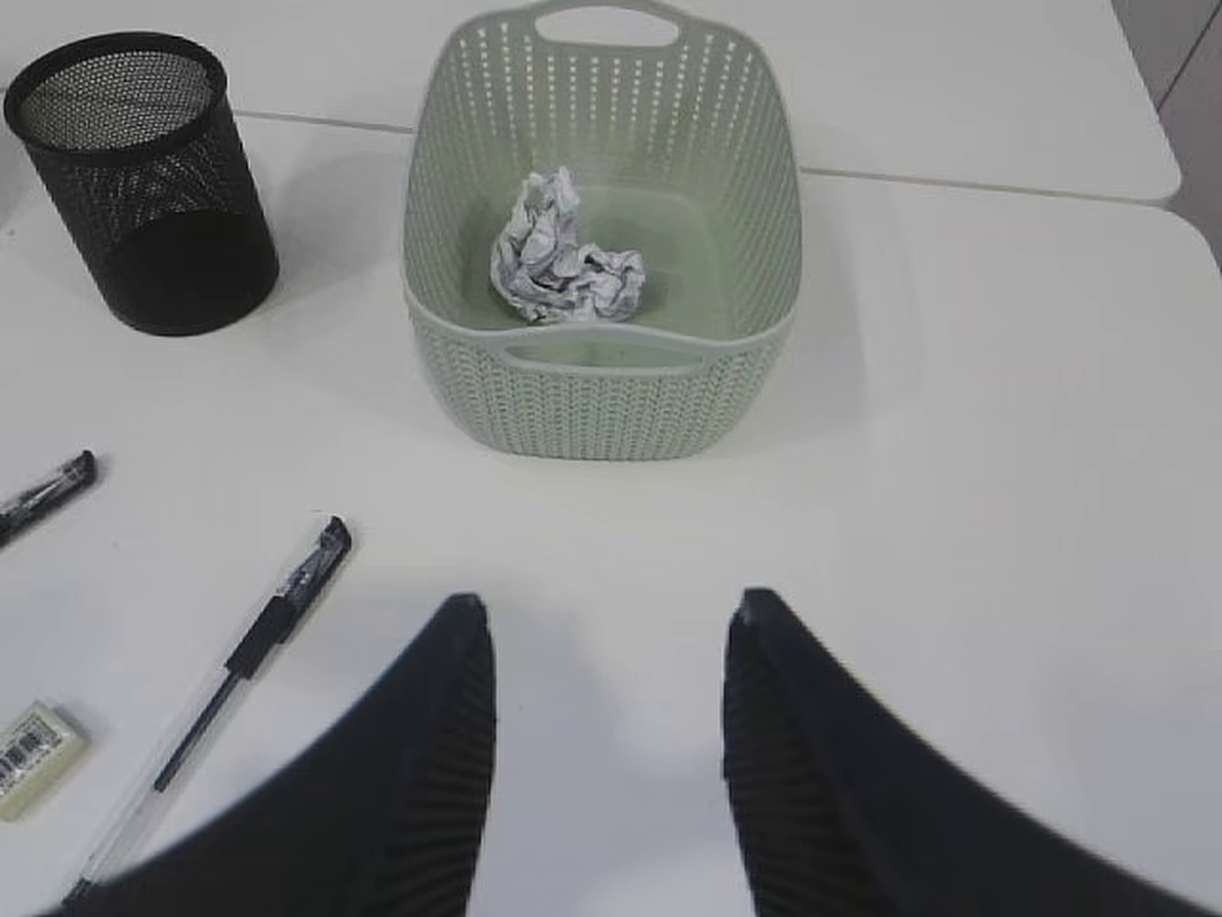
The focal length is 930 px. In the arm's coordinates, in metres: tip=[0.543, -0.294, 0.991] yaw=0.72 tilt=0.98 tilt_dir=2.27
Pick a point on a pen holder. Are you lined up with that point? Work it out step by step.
Pen holder: pixel (121, 119)
Going straight down, the gripper lands at: (568, 851)
Error right in the picture: about -0.203 m
Error up in the picture: about 0.296 m
Picture right, in the arm's axes = (cos(yaw), sin(yaw)) = (cos(0.72), sin(0.72)) = (0.752, 0.659)
Picture up, in the arm's axes = (-sin(yaw), cos(yaw)) = (-0.659, 0.752)
Move = error right * picture right + error up * picture up = -0.203 * (0.752, 0.659) + 0.296 * (-0.659, 0.752) = (-0.348, 0.089) m
Target = tip + move = (0.543, -0.294) + (-0.348, 0.089) = (0.195, -0.205) m
Length of the move = sqrt((-0.348)^2 + 0.089^2) = 0.359 m
Lined up (within 0.02 m)? 0.359 >= 0.02, so no
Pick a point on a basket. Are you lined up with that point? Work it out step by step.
Basket: pixel (673, 132)
Going straight down, the gripper lands at: (568, 851)
Error right in the picture: about 0.050 m
Error up in the picture: about 0.338 m
Picture right, in the arm's axes = (cos(yaw), sin(yaw)) = (cos(0.72), sin(0.72)) = (0.752, 0.659)
Picture up, in the arm's axes = (-sin(yaw), cos(yaw)) = (-0.659, 0.752)
Move = error right * picture right + error up * picture up = 0.050 * (0.752, 0.659) + 0.338 * (-0.659, 0.752) = (-0.185, 0.287) m
Target = tip + move = (0.543, -0.294) + (-0.185, 0.287) = (0.358, -0.007) m
Length of the move = sqrt((-0.185)^2 + 0.287^2) = 0.341 m
Lined up (within 0.02 m)? 0.341 >= 0.02, so no
